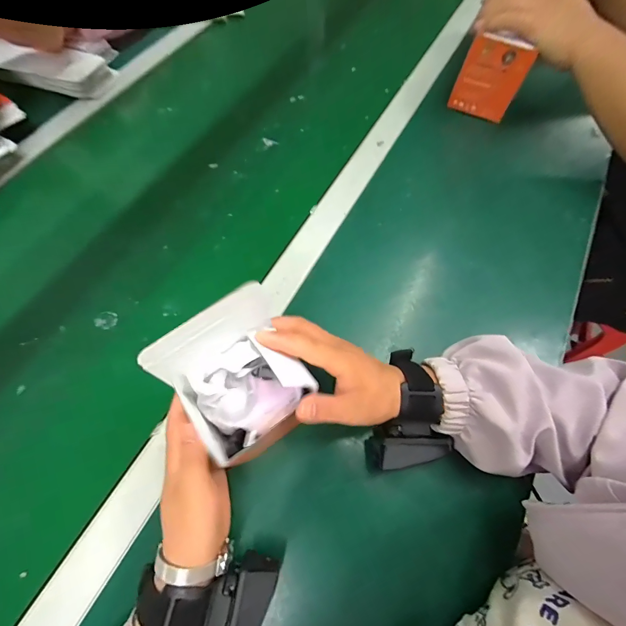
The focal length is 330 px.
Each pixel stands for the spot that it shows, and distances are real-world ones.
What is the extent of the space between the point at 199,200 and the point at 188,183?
0.035 meters

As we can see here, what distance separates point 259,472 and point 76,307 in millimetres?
284

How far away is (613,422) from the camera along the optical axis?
0.248m

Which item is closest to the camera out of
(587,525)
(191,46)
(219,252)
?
(587,525)

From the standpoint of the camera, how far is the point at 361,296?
0.500m

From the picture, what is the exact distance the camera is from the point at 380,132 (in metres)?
0.511

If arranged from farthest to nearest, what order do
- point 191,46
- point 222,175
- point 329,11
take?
point 329,11 → point 191,46 → point 222,175

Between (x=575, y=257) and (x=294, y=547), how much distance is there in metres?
0.471

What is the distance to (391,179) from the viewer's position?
0.473 metres

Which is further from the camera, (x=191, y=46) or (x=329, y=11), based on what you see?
(x=329, y=11)

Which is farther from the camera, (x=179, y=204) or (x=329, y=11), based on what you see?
(x=329, y=11)

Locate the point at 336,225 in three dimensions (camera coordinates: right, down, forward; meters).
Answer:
(0.031, -0.116, 0.431)

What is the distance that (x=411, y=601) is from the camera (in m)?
0.292

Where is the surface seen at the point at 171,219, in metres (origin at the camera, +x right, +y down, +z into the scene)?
(-0.189, -0.125, 0.435)

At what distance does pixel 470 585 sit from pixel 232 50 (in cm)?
81.6

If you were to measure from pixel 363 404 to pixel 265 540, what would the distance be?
16.9 centimetres

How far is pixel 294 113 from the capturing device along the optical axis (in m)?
0.540

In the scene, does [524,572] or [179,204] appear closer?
[524,572]

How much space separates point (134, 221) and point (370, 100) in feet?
1.408

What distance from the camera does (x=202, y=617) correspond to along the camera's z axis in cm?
22.2

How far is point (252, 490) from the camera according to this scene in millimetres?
312

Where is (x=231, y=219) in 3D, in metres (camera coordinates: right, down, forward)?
(-0.109, -0.126, 0.438)

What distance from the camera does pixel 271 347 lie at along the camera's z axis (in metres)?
0.234
